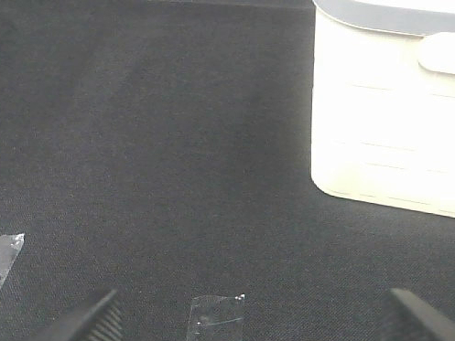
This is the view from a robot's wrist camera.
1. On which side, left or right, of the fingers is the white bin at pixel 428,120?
right
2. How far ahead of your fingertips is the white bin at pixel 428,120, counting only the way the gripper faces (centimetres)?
23.7
